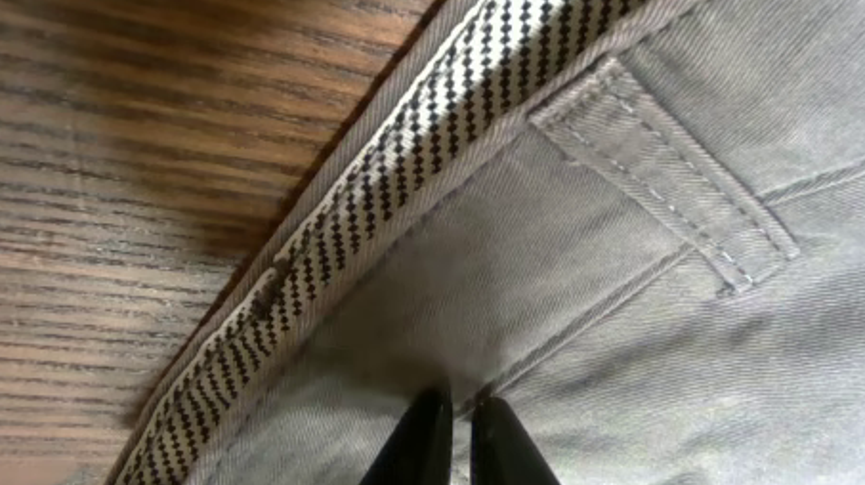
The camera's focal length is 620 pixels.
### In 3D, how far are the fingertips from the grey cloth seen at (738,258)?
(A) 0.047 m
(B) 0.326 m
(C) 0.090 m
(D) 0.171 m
(A) 0.047 m

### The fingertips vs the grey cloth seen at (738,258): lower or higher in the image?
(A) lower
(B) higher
(A) lower

